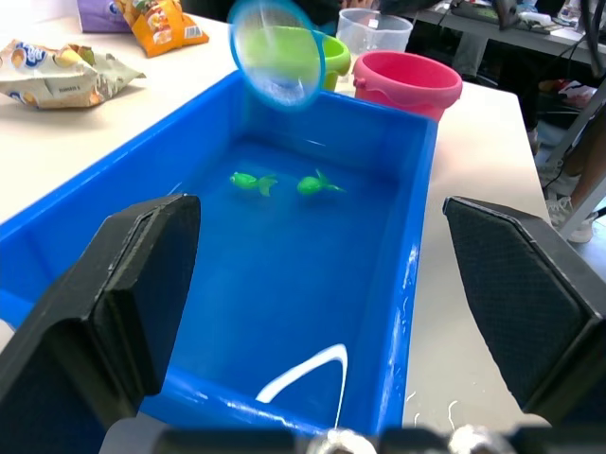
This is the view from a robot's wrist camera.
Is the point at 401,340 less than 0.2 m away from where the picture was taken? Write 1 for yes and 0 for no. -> 1
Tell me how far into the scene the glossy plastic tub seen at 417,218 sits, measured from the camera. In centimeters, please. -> The range from the camera to the glossy plastic tub seen at 417,218 is 21.2 cm.
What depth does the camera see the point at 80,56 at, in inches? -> Looking through the camera, the point at 80,56 is about 15.5 in away.
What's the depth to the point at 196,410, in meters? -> The point at 196,410 sits 0.120 m from the camera.
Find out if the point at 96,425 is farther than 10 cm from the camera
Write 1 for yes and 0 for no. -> 0
